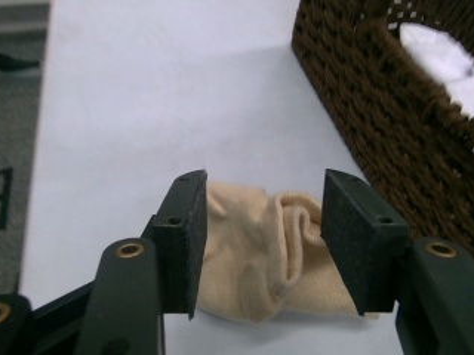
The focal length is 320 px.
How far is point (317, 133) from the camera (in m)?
0.228
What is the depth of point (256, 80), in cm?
25.5
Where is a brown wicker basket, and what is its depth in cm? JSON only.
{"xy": [424, 148], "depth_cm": 16.2}
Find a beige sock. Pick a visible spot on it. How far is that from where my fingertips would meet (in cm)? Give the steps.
Where the fingertips would meet: pixel (260, 198), depth ≈ 11.4 cm
Beige sock: pixel (262, 252), depth ≈ 14.0 cm
Ahead = object depth - fingertip depth = 14.0 - 11.4 = 2.6 cm
Right of the fingertips ≈ 0.3 cm
Down from the fingertips ≈ 2.5 cm
Total distance = sqrt(ahead^2 + right^2 + down^2) = sqrt(2.6^2 + 0.3^2 + 2.5^2) = 3.6 cm
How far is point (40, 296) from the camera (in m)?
0.158
